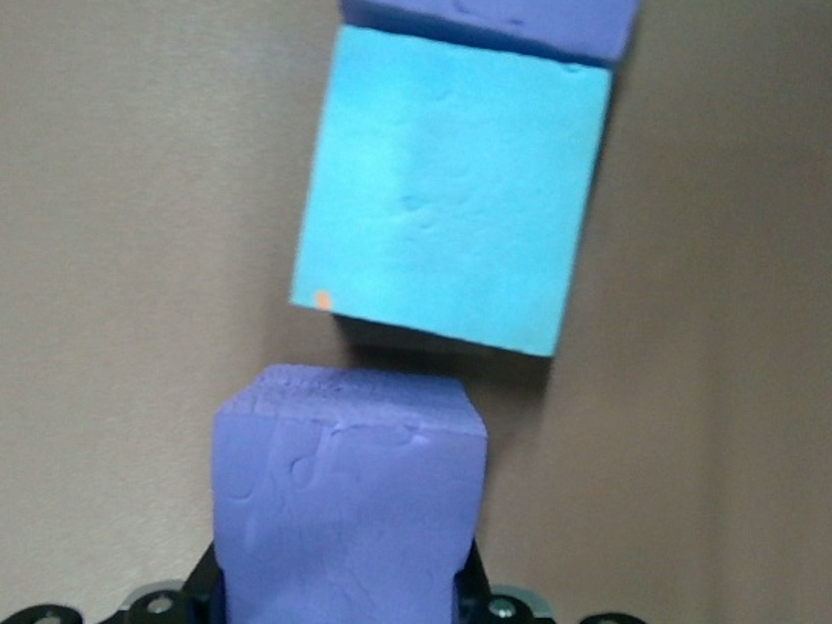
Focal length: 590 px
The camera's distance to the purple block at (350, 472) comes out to 124 millimeters.
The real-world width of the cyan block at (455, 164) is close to 59 millimeters.
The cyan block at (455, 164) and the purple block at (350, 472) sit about 69 millimeters from each other.
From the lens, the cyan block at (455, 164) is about 126 millimeters away.
